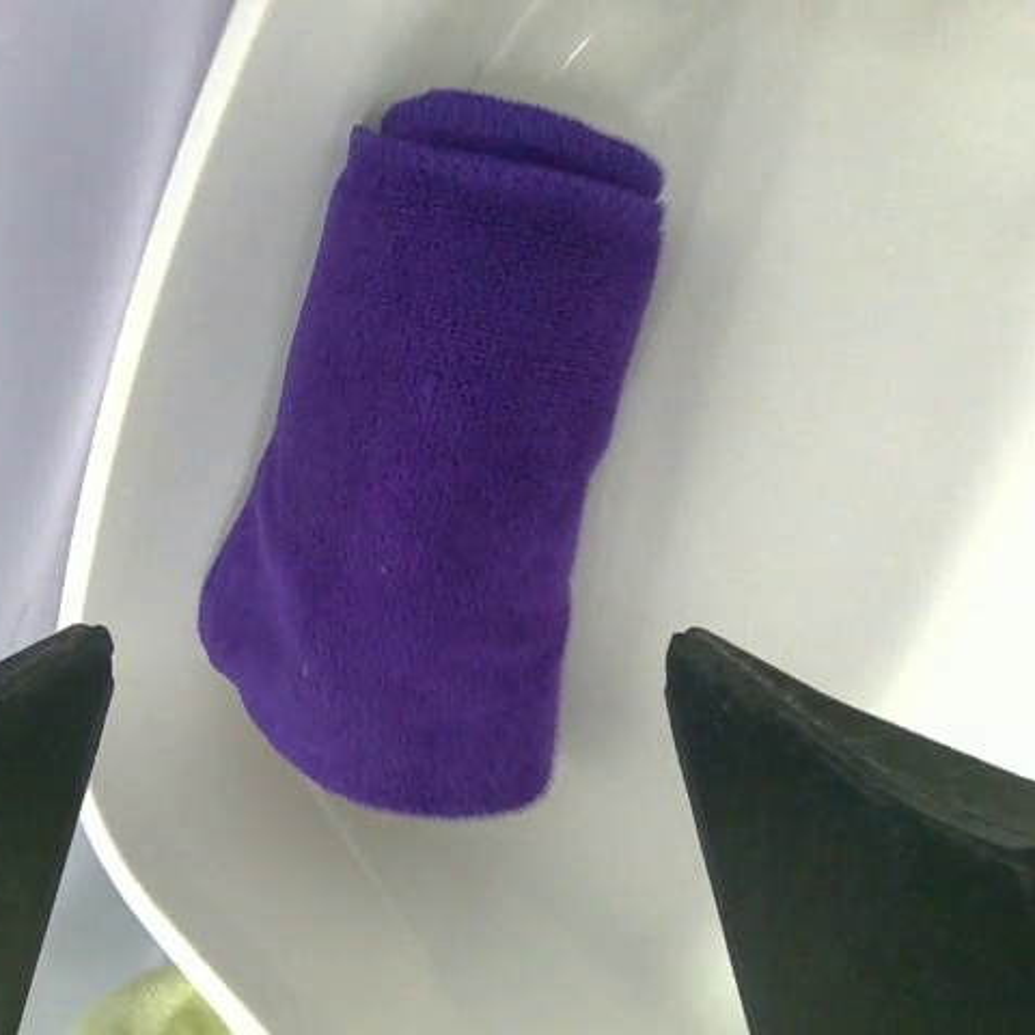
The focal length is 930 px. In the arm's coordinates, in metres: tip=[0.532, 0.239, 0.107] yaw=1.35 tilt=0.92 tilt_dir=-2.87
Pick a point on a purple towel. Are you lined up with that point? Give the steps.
Purple towel: at (389, 581)
Going straight down, the gripper lands at: (528, 597)
Error right in the image ≈ -0.023 m
Error up in the image ≈ 0.004 m
Image right, in the arm's axes = (cos(yaw), sin(yaw)) = (cos(1.35), sin(1.35)) = (0.219, 0.976)
Image up, in the arm's axes = (-sin(yaw), cos(yaw)) = (-0.976, 0.219)
Move = error right · image right + error up · image up = -0.023 · (0.219, 0.976) + 0.004 · (-0.976, 0.219) = (-0.009, -0.022) m
New position = tip + move = (0.532, 0.239) + (-0.009, -0.022) = (0.523, 0.217) m
Length of the move = √((-0.009)² + (-0.022)²) = 0.024 m
Lined up (within 0.02 m)? 0.024 ≥ 0.02, so no
